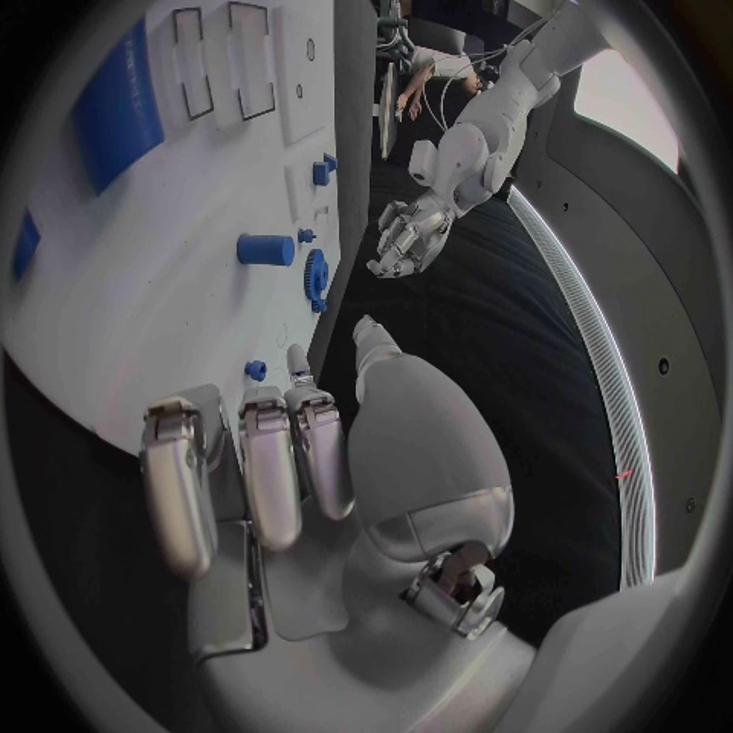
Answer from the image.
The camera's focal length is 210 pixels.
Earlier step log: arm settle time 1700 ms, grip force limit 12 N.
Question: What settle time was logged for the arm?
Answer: 1700 ms

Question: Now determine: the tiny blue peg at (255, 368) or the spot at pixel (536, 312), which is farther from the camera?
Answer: the spot at pixel (536, 312)

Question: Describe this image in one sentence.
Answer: A fisheye wrist view shows a grey robot hand beside a white work surface with blue parts on it, with another robot arm and part of a person in the background.

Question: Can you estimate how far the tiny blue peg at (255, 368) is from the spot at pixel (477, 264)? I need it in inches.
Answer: 57.2 inches

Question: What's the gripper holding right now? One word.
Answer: Nothing

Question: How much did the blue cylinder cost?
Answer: The photo can't tell me what the cylinder cost.

